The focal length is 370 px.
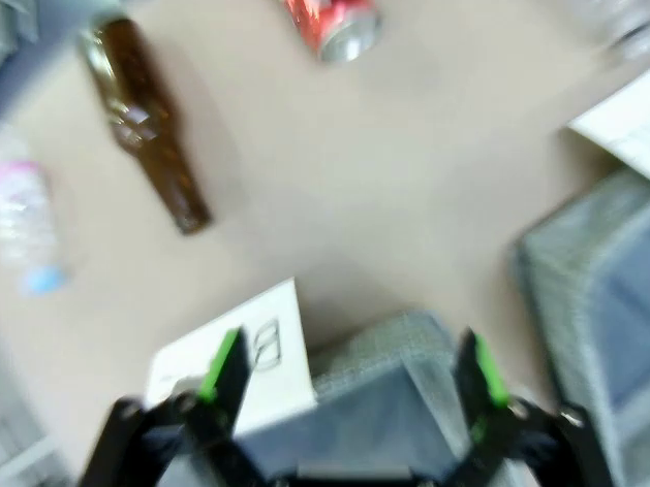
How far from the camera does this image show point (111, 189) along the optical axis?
0.288 m

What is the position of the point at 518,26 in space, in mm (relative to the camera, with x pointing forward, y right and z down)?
(243, 158, -180)

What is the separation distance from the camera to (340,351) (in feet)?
0.789

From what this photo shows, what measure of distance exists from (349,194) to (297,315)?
0.312 ft

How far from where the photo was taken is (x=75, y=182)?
0.962 ft

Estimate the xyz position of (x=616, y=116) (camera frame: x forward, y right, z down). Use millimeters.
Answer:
(194, 204, -90)

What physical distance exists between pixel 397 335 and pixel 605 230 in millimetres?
133

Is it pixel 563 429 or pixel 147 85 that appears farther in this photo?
pixel 147 85

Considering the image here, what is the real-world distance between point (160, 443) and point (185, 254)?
21.3 centimetres

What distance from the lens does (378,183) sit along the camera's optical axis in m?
0.263

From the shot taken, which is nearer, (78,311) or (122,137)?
(122,137)

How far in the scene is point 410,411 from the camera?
0.264m

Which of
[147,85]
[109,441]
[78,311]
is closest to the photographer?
[109,441]

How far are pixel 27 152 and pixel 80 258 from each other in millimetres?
144

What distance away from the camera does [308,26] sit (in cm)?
22.3

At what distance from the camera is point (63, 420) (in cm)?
31.0

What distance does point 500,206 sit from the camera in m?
0.254

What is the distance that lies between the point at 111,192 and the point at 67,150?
0.251 feet

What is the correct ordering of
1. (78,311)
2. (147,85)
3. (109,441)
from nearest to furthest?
(109,441) < (147,85) < (78,311)

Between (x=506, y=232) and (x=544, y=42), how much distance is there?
166mm

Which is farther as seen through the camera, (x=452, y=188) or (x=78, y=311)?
(x=78, y=311)

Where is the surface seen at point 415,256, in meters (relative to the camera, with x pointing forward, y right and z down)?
(0.263, 0.065, 0.009)

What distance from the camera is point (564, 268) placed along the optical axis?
16.9cm
